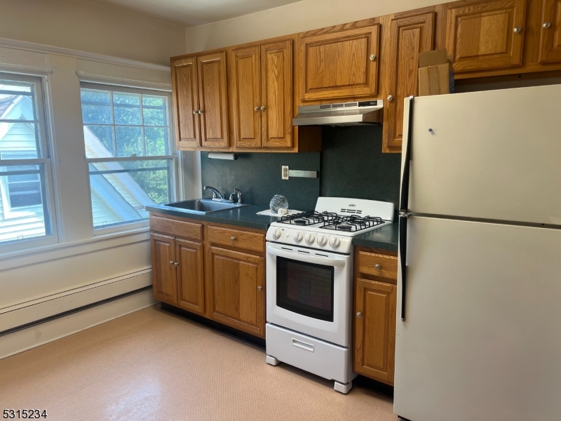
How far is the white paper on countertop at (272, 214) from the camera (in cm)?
308.6
